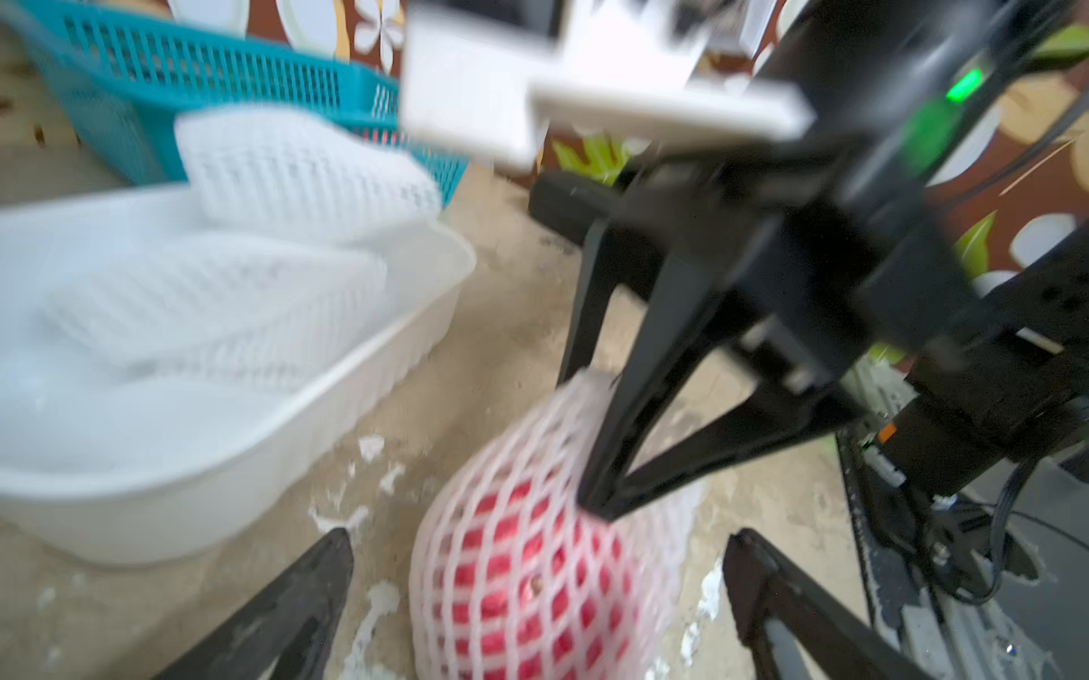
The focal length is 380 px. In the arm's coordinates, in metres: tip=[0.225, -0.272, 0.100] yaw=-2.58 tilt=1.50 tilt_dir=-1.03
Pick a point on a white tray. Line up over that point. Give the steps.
White tray: at (111, 477)
Going straight down, the gripper lands at: (530, 575)
Gap right in the picture ≈ -0.113 m
Gap up in the picture ≈ 0.013 m
Picture right, in the arm's axes = (cos(yaw), sin(yaw)) = (cos(-2.58), sin(-2.58)) = (-0.846, -0.533)
Picture up, in the arm's axes = (-sin(yaw), cos(yaw)) = (0.533, -0.846)
Move = gap right × picture right + gap up × picture up = -0.113 × (-0.846, -0.533) + 0.013 × (0.533, -0.846) = (0.103, 0.049) m
New position = tip + move = (0.225, -0.272) + (0.103, 0.049) = (0.328, -0.223) m
Length of the move = √(0.103² + 0.049²) = 0.114 m
Already lined up (within 0.02 m)? 0.114 ≥ 0.02, so no
